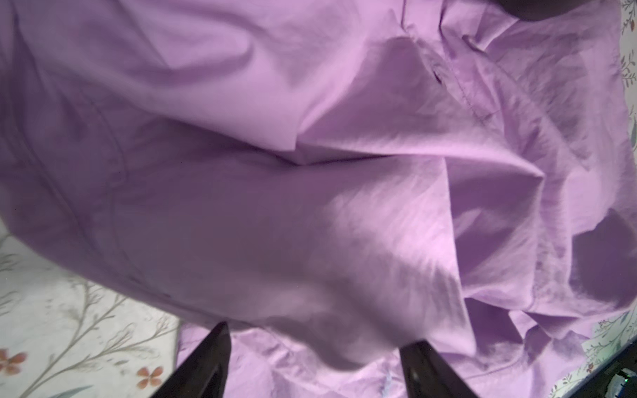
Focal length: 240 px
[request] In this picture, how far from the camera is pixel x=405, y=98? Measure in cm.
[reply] The depth is 10.6 centimetres.
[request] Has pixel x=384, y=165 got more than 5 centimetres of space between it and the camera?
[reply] yes
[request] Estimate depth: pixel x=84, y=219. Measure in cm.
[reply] Estimated at 10.3 centimetres.
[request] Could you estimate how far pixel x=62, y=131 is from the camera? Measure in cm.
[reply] The depth is 10.2 centimetres.
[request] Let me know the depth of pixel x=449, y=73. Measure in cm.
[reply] Approximately 13.6 centimetres.
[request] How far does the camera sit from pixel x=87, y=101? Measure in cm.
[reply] The depth is 10.4 centimetres.
